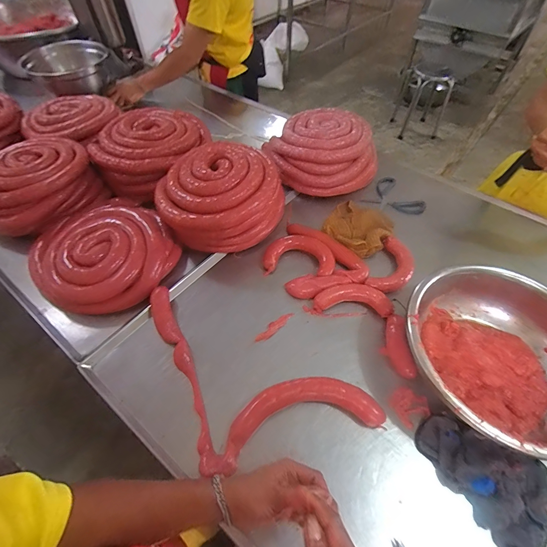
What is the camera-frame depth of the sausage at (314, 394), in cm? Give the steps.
Opposite edges: (223, 455), (384, 413)
Physical size across the line of sight ≈ 30.7 cm
Size in pixels = √((384 - 223)² + (455 - 413)²) = 166 px
Focal length ≈ 310 px
Distance = focal length × physical size / size in pixels = 310 × 30.7 / 166 = 57.3 cm
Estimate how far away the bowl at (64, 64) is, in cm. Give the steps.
Opposite edges: (18, 62), (109, 56)
Physical size across the line of sight ≈ 37.5 cm
Size in pixels = √((109 - 18)² + (62 - 56)²) = 91 px
Distance = focal length × physical size / size in pixels = 310 × 37.5 / 91 = 127.7 cm
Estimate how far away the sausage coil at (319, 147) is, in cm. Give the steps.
Opposite edges: (261, 149), (375, 149)
Physical size across the line of sight ≈ 35.7 cm
Size in pixels = 375 - 261 = 114 px
Distance = focal length × physical size / size in pixels = 310 × 35.7 / 114 = 97.1 cm
